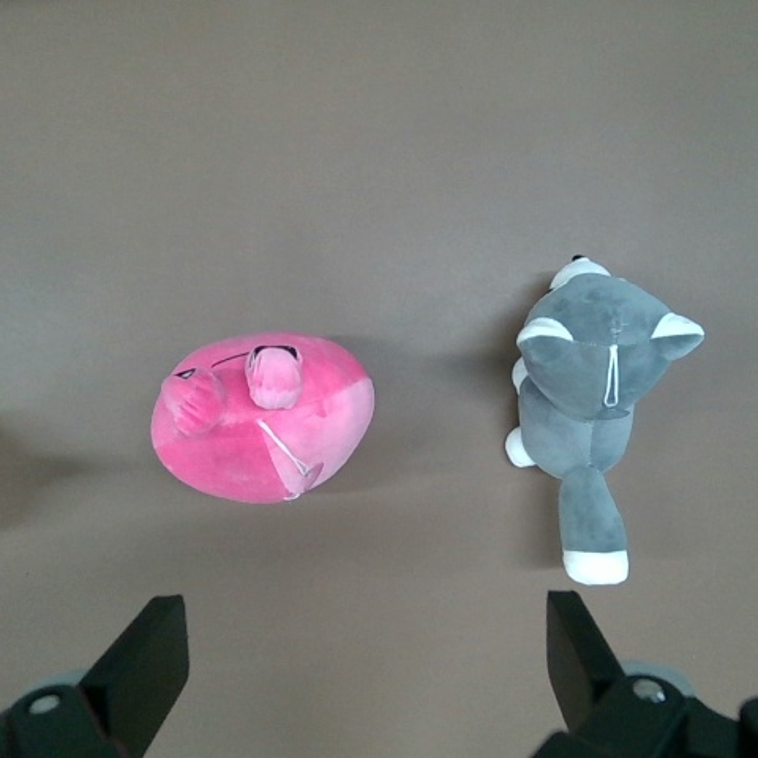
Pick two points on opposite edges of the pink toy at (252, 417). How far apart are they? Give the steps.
True size ≈ 17.9 cm
Endpoints: (152, 417), (371, 417)
Apparent size = 371 - 152 = 219 px
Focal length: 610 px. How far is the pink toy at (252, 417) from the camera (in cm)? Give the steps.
Distance from the camera = focal length * true size / apparent size = 610 * 17.9 / 219 = 49.9 cm
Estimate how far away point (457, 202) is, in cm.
59.7
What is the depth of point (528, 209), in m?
0.60
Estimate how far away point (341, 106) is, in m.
0.59
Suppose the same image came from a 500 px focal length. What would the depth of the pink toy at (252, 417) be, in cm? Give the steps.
Distance from the camera = focal length * true size / apparent size = 500 * 17.9 / 219 = 40.9 cm
